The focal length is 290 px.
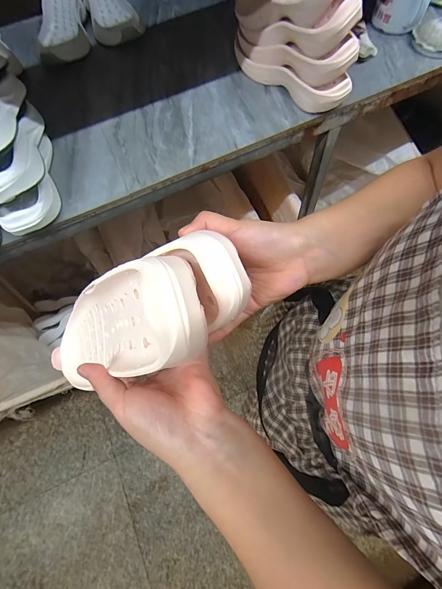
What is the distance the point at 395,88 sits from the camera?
54.0 cm

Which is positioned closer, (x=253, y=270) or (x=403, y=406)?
(x=403, y=406)

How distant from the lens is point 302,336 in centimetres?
37.7

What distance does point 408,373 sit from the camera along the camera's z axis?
0.157 meters

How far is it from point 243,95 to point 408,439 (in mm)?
619

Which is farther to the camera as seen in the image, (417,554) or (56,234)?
(56,234)

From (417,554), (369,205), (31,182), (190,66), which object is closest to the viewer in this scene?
(417,554)

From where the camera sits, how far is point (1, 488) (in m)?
1.199

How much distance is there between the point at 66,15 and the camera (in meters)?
0.671

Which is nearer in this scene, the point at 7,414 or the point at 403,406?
the point at 403,406

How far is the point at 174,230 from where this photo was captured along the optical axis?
46.00 inches

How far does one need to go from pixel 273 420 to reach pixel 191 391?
0.741 ft

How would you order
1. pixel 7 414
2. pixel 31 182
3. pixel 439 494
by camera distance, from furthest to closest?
pixel 7 414 > pixel 31 182 > pixel 439 494

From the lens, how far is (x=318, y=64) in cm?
45.7

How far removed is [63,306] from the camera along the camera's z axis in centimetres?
117.4

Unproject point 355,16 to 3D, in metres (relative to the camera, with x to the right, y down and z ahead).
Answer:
(0.189, -0.391, 0.403)

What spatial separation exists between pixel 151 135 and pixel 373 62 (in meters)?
0.458

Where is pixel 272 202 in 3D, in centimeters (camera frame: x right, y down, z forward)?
(19.5, -34.7, 109.1)

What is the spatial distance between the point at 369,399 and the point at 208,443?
110 mm

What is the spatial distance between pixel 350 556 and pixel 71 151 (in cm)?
67.7

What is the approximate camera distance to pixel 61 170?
1.737ft

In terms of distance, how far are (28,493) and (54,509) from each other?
12.8 centimetres

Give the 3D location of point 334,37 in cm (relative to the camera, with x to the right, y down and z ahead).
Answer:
(16.6, -37.6, 41.9)
